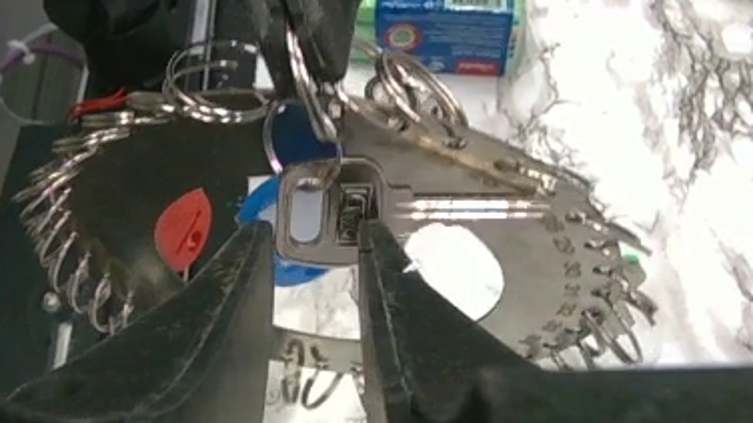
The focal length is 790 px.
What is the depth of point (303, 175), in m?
0.153
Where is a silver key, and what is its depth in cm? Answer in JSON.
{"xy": [399, 203], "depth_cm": 15.8}
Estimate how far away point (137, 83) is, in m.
0.554
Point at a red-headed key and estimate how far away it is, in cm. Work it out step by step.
Pixel: (181, 233)
Opposite edges: (166, 208), (204, 247)
Apparent size = sqrt((204 - 166)**2 + (247 - 208)**2) = 54 px
Real size ~ 1.2 cm
Depth = focal length * real size / apparent size = 790 * 1.2 / 54 = 17.6 cm
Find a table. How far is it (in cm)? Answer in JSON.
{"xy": [739, 169], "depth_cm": 50.4}
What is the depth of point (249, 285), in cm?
12.1
